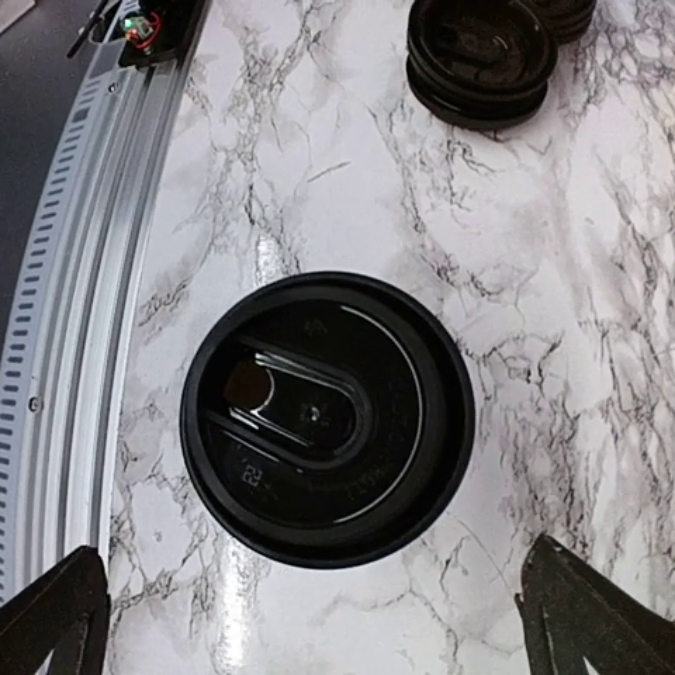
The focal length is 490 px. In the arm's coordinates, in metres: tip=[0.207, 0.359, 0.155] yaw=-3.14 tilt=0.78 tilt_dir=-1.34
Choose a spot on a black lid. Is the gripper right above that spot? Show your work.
Black lid: at (326, 418)
Going straight down, the gripper lands at: (336, 561)
Gap right in the image: about -0.001 m
Gap up in the image: about 0.038 m
Image right, in the arm's axes = (cos(yaw), sin(yaw)) = (cos(-3.14), sin(-3.14)) = (-1.000, -0.002)
Image up, in the arm's axes = (-sin(yaw), cos(yaw)) = (0.002, -1.000)
Move = gap right * image right + gap up * image up = -0.001 * (-1.000, -0.002) + 0.038 * (0.002, -1.000) = (0.001, -0.038) m
Goal = tip + move = (0.207, 0.359) + (0.001, -0.038) = (0.208, 0.321) m
Distance to move = sqrt(0.001^2 + (-0.038)^2) = 0.038 m
Lined up (within 0.02 m)? 0.038 >= 0.02, so no
